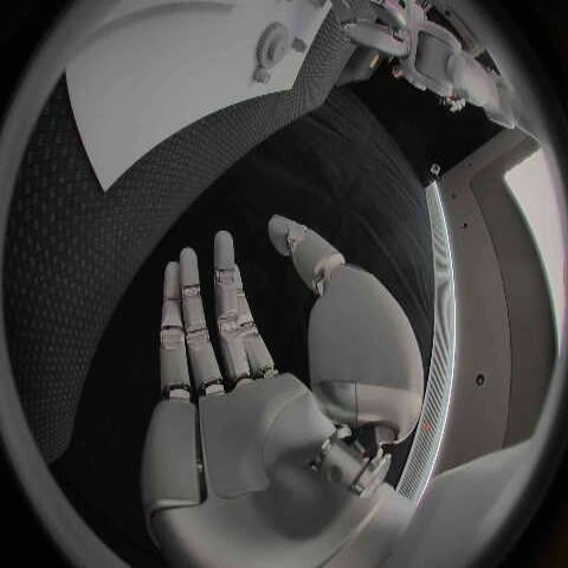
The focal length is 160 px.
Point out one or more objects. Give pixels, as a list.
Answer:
- board (166, 83)

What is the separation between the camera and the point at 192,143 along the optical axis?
16.4cm

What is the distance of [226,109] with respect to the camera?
173mm

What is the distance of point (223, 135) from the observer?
8.25 inches

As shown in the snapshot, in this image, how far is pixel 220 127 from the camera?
0.625ft

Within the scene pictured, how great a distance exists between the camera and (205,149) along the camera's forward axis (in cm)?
19.6

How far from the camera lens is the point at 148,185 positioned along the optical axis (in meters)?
0.14

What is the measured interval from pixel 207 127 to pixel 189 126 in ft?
0.12

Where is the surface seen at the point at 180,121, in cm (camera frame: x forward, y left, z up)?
(12.1, 10.9, 14.3)

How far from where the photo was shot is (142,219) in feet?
0.53

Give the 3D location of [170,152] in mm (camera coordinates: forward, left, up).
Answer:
(140, 130, 127)

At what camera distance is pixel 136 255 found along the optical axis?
0.587 ft
